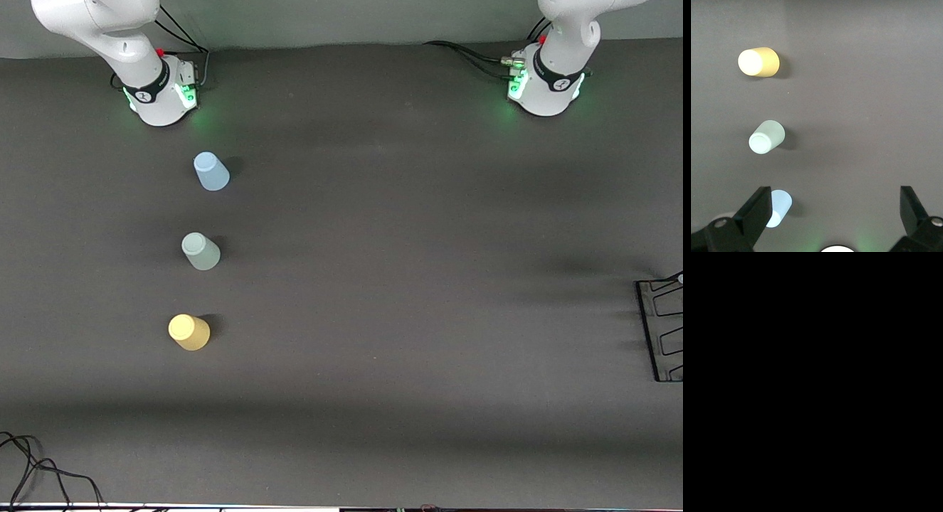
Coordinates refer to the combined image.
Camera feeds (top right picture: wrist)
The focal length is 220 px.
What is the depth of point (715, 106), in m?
0.60
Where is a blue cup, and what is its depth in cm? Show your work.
Pixel: (780, 208)
Endpoints: (777, 225), (783, 190)
Apparent size = sqrt((783 - 777)^2 + (225 - 190)^2) = 36 px
Physical size: about 10.1 cm
Depth = focal length * physical size / apparent size = 220 * 10.1 / 36 = 61.7 cm
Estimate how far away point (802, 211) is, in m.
0.68
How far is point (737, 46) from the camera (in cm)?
55.8
